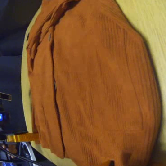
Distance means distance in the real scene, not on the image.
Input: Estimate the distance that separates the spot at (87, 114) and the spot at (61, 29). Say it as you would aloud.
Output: twenty centimetres
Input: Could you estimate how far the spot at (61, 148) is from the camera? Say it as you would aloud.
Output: twenty-seven centimetres
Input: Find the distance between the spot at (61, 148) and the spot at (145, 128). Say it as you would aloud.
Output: twenty-one centimetres
